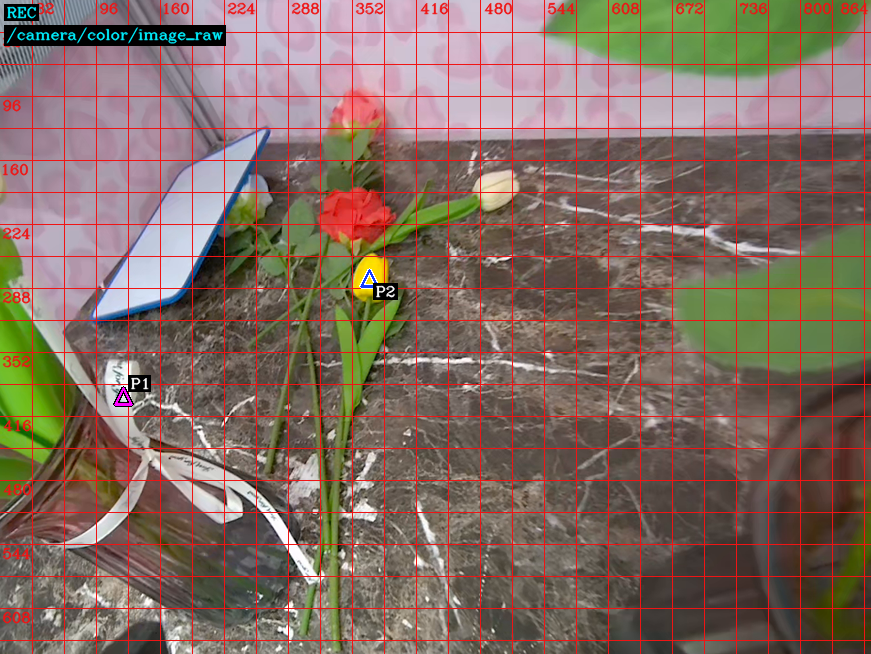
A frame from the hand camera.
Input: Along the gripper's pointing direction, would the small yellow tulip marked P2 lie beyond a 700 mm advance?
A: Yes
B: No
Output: B
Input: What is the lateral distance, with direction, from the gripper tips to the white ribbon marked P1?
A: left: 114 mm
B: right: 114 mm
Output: A
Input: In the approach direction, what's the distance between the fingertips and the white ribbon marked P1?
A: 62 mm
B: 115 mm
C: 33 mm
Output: B
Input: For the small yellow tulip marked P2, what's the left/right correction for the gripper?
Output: left: 12 mm
